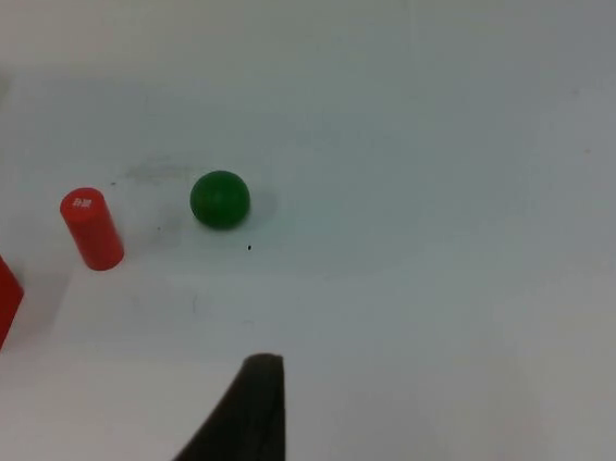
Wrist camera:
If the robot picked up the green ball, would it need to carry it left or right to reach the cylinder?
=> Left.
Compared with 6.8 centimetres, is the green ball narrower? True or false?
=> True.
